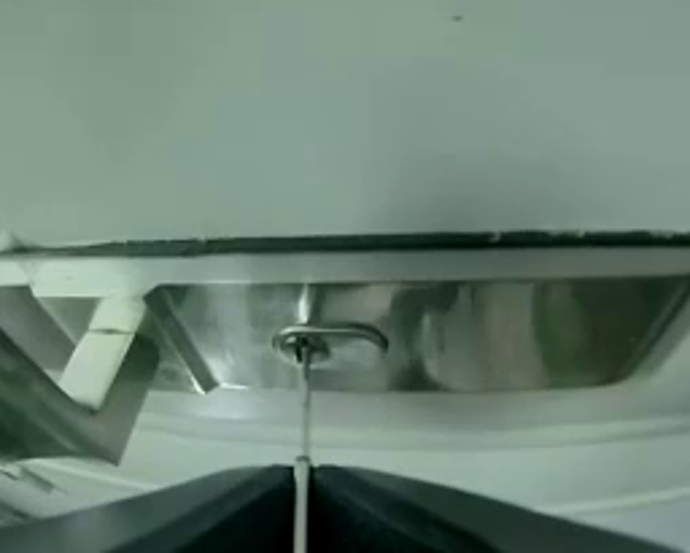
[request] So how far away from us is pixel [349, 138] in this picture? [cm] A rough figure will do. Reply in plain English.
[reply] The camera is 9 centimetres from pixel [349, 138].
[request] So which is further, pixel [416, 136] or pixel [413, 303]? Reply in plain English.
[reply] That would be pixel [413, 303].
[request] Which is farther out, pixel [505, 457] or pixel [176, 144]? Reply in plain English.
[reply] Pixel [505, 457], it's more distant.
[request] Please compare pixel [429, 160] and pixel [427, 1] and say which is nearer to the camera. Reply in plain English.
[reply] The closer one is pixel [427, 1].
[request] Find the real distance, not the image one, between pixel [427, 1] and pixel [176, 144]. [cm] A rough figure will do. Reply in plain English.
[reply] Roughly 7 centimetres in a straight line.
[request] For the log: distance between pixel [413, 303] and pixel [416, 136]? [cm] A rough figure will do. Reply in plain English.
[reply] I get 5 centimetres.
